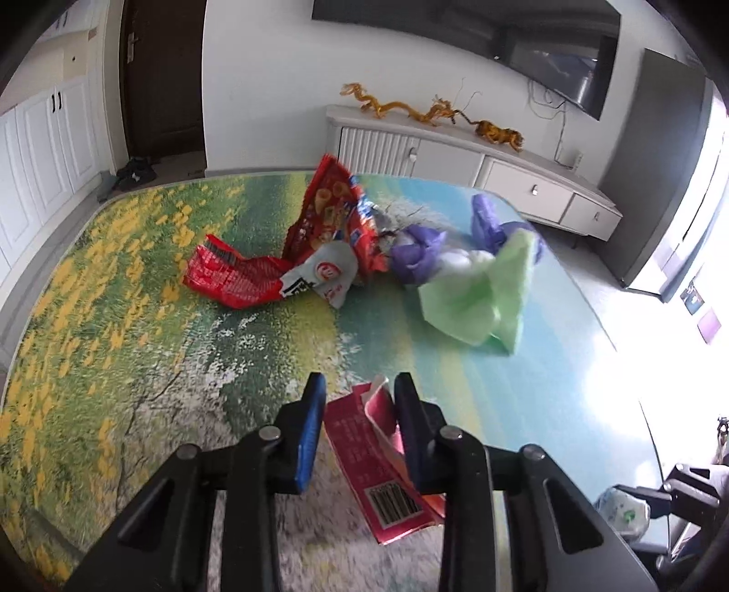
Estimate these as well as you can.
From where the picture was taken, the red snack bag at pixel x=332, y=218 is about 6.6 in away.
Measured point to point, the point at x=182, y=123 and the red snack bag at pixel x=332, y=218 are 81.6 in apart.
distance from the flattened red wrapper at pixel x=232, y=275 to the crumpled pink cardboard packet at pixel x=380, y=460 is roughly 5.7 in
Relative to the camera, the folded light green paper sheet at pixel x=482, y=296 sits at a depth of 6.3 in.
